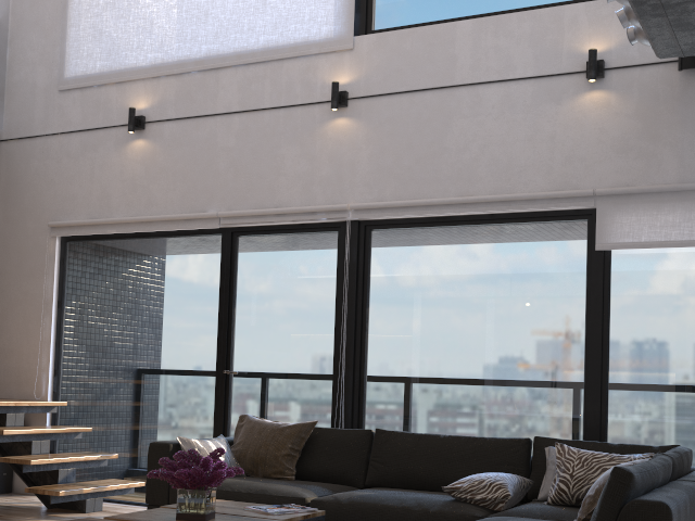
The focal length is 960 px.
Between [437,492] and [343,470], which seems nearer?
[437,492]

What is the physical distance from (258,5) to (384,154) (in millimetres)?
1541

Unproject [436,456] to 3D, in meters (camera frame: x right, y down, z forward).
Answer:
(0.50, 1.12, 5.42)

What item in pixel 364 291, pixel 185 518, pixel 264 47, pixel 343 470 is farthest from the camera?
pixel 264 47

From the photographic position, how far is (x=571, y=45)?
5942 millimetres

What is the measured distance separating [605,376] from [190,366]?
9.77ft

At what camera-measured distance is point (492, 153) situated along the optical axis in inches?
239

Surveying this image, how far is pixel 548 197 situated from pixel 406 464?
71.3 inches

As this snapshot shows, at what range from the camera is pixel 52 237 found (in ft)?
25.1

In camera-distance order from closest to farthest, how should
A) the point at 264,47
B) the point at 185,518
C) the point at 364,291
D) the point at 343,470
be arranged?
1. the point at 185,518
2. the point at 343,470
3. the point at 364,291
4. the point at 264,47

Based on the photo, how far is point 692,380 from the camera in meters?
5.44

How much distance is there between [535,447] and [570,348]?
31.3 inches

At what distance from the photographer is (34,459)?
6.37m

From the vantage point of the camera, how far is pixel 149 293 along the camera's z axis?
7227 millimetres

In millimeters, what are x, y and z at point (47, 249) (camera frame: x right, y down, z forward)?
(-2386, -89, 7652)

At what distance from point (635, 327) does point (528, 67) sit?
1726 millimetres

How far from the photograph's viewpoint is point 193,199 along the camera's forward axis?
707cm

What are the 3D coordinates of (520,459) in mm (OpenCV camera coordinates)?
(951, 1094, 5233)

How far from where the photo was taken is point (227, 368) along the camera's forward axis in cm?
683

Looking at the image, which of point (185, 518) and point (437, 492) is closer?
point (185, 518)

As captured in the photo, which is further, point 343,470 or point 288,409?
point 288,409

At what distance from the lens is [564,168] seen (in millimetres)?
5855

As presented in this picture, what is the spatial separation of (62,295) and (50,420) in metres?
0.99
